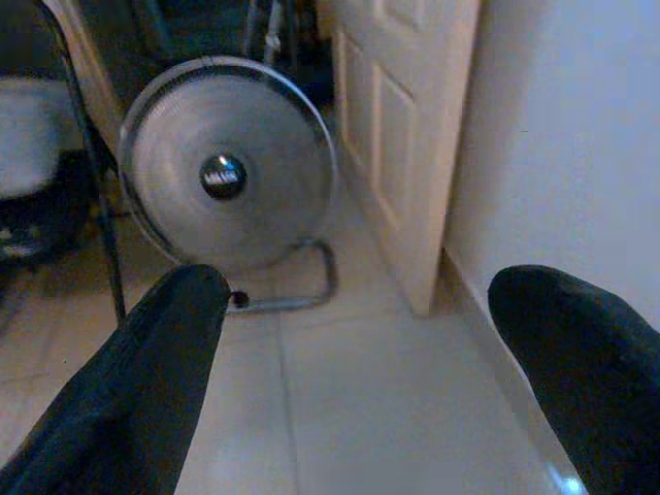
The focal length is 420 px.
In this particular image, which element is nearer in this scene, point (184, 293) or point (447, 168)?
point (184, 293)

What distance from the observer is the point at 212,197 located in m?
0.814

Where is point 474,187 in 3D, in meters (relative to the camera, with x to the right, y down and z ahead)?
(0.265, -0.102, 0.771)

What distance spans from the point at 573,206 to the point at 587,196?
0.029 m

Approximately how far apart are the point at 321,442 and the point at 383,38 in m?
0.768

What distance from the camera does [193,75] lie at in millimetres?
795

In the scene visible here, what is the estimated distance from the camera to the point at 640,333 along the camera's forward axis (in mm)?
67

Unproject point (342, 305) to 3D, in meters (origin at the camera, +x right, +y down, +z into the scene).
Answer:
(0.028, 0.144, 0.956)

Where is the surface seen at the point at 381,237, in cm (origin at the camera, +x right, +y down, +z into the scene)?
(12.8, -1.3, 106.6)

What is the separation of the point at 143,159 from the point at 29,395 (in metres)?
0.530

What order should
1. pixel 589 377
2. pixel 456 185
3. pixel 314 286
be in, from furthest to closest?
1. pixel 314 286
2. pixel 456 185
3. pixel 589 377

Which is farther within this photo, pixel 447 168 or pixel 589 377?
pixel 447 168

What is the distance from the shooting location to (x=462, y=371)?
0.827 metres

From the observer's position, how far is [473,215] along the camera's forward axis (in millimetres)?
797

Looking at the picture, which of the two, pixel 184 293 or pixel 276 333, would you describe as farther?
pixel 276 333

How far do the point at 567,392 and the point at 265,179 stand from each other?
0.781 m

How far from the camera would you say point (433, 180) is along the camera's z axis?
2.342ft

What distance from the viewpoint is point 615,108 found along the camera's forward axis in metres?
0.451

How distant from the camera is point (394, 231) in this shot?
95.9cm

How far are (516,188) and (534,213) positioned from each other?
0.055 m

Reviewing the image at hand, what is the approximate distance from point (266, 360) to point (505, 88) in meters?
0.667

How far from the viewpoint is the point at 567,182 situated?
0.543 metres

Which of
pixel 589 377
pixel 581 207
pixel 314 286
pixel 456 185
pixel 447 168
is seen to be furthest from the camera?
pixel 314 286
